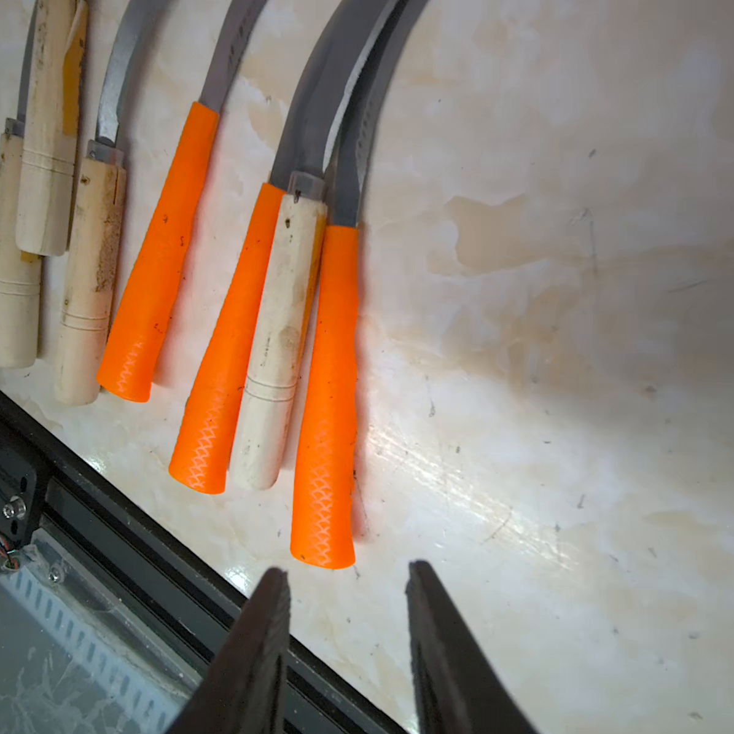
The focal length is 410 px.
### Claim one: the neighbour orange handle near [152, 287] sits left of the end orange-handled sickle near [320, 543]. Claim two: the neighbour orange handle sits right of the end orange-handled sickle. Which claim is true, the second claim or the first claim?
The first claim

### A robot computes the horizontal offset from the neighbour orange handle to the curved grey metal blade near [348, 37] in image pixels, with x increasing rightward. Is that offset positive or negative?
Positive

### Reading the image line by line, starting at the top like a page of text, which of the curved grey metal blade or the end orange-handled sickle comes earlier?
The curved grey metal blade

